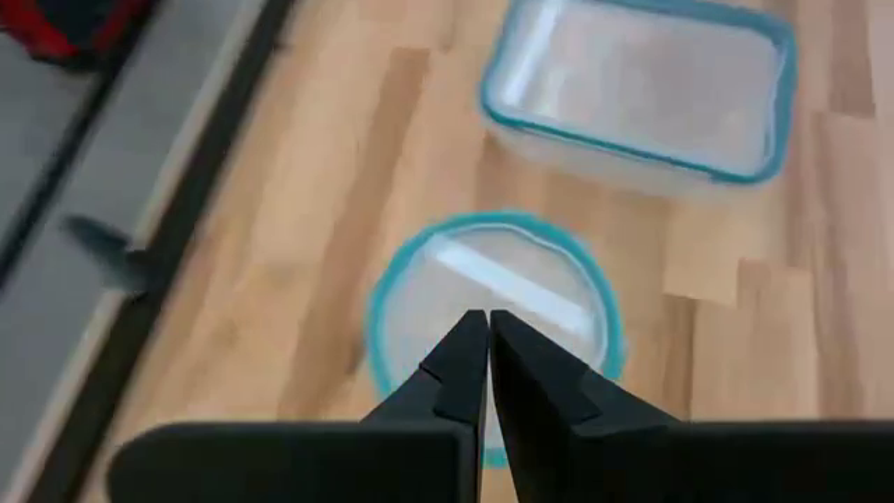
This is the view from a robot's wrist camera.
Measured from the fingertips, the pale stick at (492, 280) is 9.8 cm away.
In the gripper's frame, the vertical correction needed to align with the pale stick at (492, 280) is 2.6 cm down.
